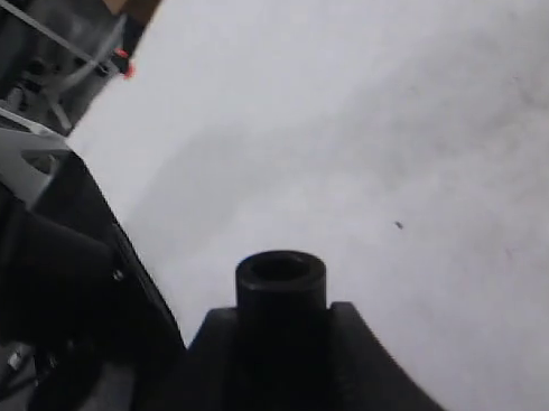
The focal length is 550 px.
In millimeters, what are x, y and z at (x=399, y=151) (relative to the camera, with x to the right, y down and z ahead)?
(80, -34, 351)

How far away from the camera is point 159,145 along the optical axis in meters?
0.58

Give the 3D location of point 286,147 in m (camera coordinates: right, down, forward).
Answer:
(0.009, -0.046, 0.431)

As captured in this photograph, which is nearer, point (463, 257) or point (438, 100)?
point (463, 257)

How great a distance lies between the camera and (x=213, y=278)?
0.42 metres

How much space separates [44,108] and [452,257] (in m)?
2.52

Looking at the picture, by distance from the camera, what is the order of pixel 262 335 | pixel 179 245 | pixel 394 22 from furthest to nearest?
pixel 179 245
pixel 394 22
pixel 262 335

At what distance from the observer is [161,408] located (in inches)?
3.03

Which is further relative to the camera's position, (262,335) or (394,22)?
(394,22)

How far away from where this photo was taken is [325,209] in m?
0.38

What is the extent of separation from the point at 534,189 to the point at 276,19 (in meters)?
0.32

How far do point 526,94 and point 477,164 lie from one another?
0.152ft

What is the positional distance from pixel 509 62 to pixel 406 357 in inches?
7.06

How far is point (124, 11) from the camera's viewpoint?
87.90 inches

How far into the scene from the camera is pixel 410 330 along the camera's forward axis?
11.67 inches

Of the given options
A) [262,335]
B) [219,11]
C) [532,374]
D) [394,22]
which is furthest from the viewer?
[219,11]

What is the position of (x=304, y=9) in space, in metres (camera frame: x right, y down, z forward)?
(0.027, -0.178, 0.493)

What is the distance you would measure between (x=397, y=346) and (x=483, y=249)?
0.225 ft

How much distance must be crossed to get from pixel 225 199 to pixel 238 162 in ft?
0.11

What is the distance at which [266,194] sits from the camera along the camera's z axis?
16.72 inches

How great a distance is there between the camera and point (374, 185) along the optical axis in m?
0.35

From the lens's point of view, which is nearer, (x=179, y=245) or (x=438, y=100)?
(x=438, y=100)

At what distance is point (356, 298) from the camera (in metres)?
0.33
